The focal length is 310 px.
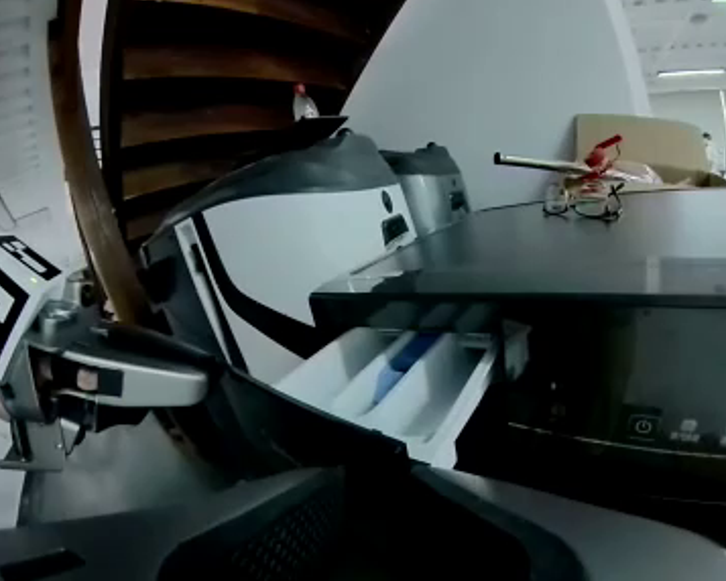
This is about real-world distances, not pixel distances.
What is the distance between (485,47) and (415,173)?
2.685ft

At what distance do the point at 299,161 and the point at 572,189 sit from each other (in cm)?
70.2

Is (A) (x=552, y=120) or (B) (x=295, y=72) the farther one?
(B) (x=295, y=72)

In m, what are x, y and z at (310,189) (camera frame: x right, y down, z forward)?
(-0.094, -0.179, 0.533)

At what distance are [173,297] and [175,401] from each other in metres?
0.650

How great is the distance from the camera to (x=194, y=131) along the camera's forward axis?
1209 mm

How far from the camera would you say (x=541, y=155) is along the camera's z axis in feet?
4.191

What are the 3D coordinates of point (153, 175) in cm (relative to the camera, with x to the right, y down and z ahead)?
(-98.2, -55.0, 127.0)

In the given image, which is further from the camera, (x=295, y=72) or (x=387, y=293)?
(x=295, y=72)

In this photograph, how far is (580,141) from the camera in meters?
1.090

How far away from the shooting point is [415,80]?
1433mm

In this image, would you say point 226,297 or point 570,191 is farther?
point 570,191

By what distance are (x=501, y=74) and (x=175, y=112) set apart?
4.810ft

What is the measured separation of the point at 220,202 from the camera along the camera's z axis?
1.826ft

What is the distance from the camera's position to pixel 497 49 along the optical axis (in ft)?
3.871

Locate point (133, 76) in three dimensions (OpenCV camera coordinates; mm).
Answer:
(-793, -749, 820)

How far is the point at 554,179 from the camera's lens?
1286mm

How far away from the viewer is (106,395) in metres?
0.162

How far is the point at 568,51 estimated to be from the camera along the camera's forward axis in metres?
1.028

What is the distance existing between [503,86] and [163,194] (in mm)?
1708

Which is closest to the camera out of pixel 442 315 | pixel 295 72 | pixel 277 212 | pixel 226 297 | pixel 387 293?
pixel 442 315

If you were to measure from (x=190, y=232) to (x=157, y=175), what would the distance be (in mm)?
1001

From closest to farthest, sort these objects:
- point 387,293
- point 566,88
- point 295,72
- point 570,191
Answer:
point 387,293
point 570,191
point 566,88
point 295,72
